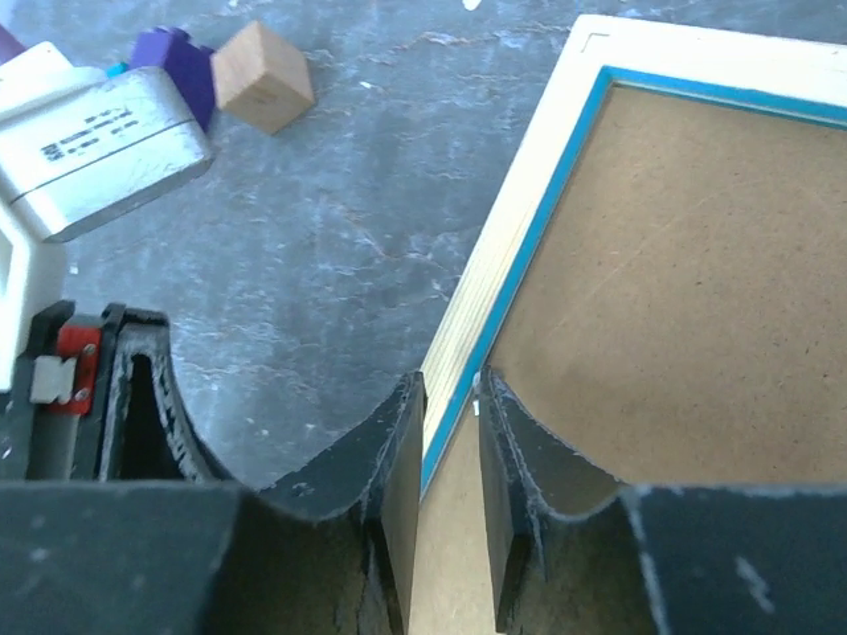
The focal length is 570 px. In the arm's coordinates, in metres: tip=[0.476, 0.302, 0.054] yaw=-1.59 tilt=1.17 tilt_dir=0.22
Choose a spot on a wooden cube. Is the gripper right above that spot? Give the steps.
Wooden cube: pixel (262, 74)
Going straight down, the gripper lands at: (509, 395)
Error right in the picture ≈ -0.098 m
Error up in the picture ≈ 0.134 m
Picture right, in the arm's axes = (cos(yaw), sin(yaw)) = (cos(-1.59), sin(-1.59)) = (-0.019, -1.000)
Picture up, in the arm's axes = (-sin(yaw), cos(yaw)) = (1.000, -0.019)
Move = error right × picture right + error up × picture up = -0.098 × (-0.019, -1.000) + 0.134 × (1.000, -0.019) = (0.136, 0.095) m
Target = tip + move = (0.476, 0.302) + (0.136, 0.095) = (0.612, 0.397) m
Length of the move = √(0.136² + 0.095²) = 0.166 m
Lined up (within 0.02 m)? 0.166 ≥ 0.02, so no
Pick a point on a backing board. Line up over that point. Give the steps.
Backing board: pixel (758, 291)
Going straight down, the gripper lands at: (509, 395)
Error right in the picture ≈ 0.074 m
Error up in the picture ≈ 0.023 m
Picture right, in the arm's axes = (cos(yaw), sin(yaw)) = (cos(-1.59), sin(-1.59)) = (-0.019, -1.000)
Picture up, in the arm's axes = (-sin(yaw), cos(yaw)) = (1.000, -0.019)
Move = error right × picture right + error up × picture up = 0.074 × (-0.019, -1.000) + 0.023 × (1.000, -0.019) = (0.022, -0.074) m
Target = tip + move = (0.476, 0.302) + (0.022, -0.074) = (0.498, 0.228) m
Length of the move = √(0.022² + (-0.074)²) = 0.077 m
Already lined up (within 0.02 m)? 0.077 ≥ 0.02, so no
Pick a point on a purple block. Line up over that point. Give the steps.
Purple block: pixel (183, 60)
Going straight down, the gripper lands at: (509, 395)
Error right in the picture ≈ -0.164 m
Error up in the picture ≈ 0.169 m
Picture right, in the arm's axes = (cos(yaw), sin(yaw)) = (cos(-1.59), sin(-1.59)) = (-0.019, -1.000)
Picture up, in the arm's axes = (-sin(yaw), cos(yaw)) = (1.000, -0.019)
Move = error right × picture right + error up × picture up = -0.164 × (-0.019, -1.000) + 0.169 × (1.000, -0.019) = (0.172, 0.161) m
Target = tip + move = (0.476, 0.302) + (0.172, 0.161) = (0.648, 0.463) m
Length of the move = √(0.172² + 0.161²) = 0.236 m
Already lined up (within 0.02 m)? 0.236 ≥ 0.02, so no
